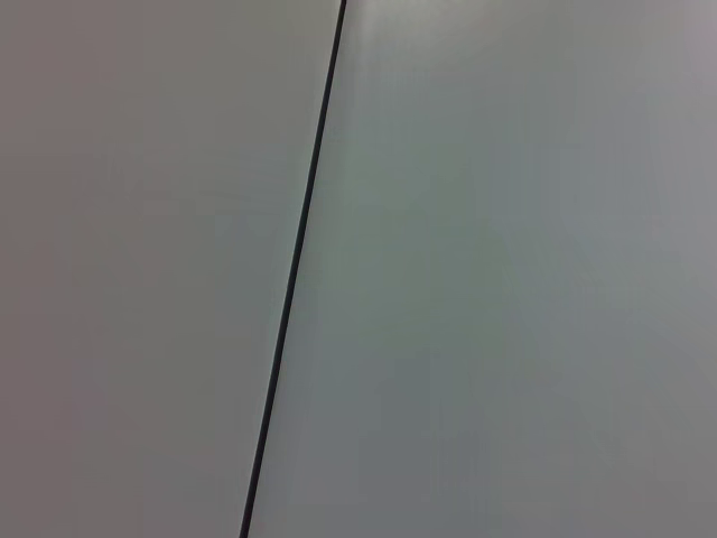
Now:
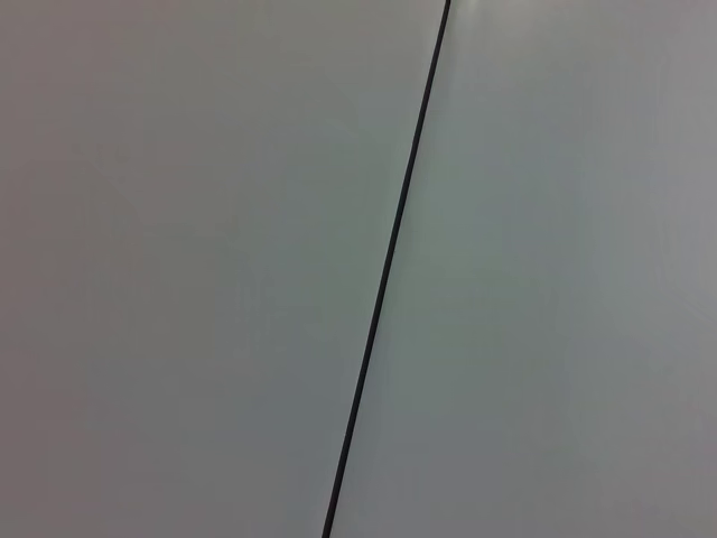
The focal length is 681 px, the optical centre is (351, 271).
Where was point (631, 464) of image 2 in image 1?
[563, 519]
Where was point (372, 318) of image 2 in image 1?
[271, 376]
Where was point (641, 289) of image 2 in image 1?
[560, 320]
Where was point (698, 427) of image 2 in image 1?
[632, 469]
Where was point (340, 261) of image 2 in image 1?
[230, 314]
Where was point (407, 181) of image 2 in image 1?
[304, 218]
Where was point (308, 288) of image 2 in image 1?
[194, 349]
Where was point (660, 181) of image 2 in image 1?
[572, 200]
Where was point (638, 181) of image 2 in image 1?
[549, 202]
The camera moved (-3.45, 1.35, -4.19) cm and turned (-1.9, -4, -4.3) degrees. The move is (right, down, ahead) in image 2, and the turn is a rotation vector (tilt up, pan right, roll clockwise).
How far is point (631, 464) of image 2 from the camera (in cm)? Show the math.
Same point in image 1: (563, 519)
Lens distortion: small
Without the rotation = (563, 519) rotated by (1.9, 4, 4.3) degrees = (595, 516)
Disparity in y = 516 - 464 = 52 px
Pixels from centre = 516 - 271 = 245 px
Depth = (focal length * move down - pixels from centre * move ahead) / disparity = (681 * 1.35 - 245 * (-4.19)) / 52 = (919.35 - (-1026.55)) / 52 = 1945.9 / 52 = 37.4 cm
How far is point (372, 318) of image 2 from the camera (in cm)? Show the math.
Same point in image 1: (271, 376)
Lens distortion: small
Without the rotation = (271, 376) rotated by (1.9, 4, 4.3) degrees = (312, 348)
Disparity in x = 312 - 372 = -60 px
Pixels from centre = 312 - 351 = -39 px
Depth = (focal length * move right - pixels from centre * move ahead) / disparity = (681 * (-3.45) - (-39) * (-4.19)) / (-60) = (-2349.45 - 163.41) / (-60) = -2512.86 / (-60) = 41.9 cm
